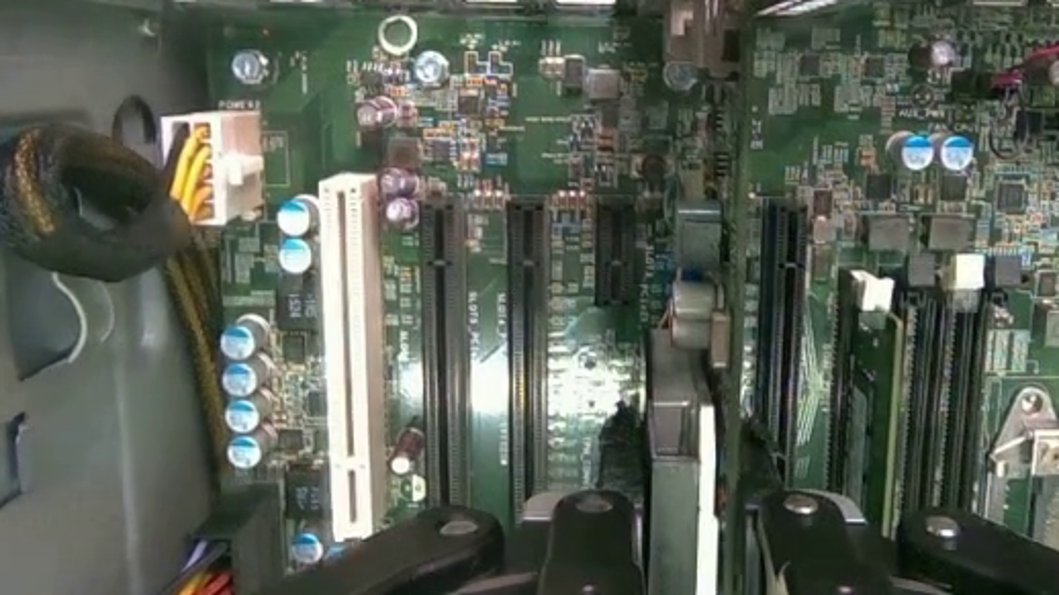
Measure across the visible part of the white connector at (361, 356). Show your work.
Actual span ≈ 1.3 cm
Edges: (325, 358), (382, 355)
Span in the image = √((382 − 325)² + (358 − 355)²) = 57 px
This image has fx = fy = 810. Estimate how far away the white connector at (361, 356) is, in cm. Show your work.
Depth = focal length × actual span / span in the image = 810 × 1.3 / 57 = 18.5 cm
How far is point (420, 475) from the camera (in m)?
0.20
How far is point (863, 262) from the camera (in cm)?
19.9
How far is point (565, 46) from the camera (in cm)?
19.0
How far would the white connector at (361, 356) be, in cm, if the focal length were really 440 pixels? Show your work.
Depth = focal length × actual span / span in the image = 440 × 1.3 / 57 = 10.0 cm
